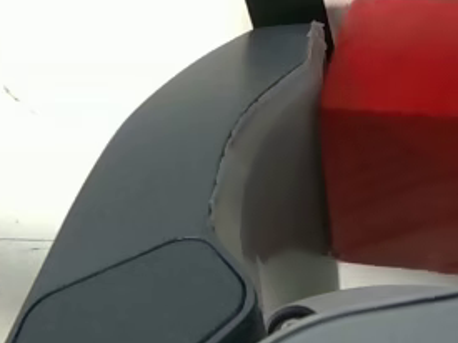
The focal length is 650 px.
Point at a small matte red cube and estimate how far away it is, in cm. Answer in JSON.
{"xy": [442, 115], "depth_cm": 10.7}
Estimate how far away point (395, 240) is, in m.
0.121
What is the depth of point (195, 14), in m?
0.152
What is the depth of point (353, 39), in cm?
12.7
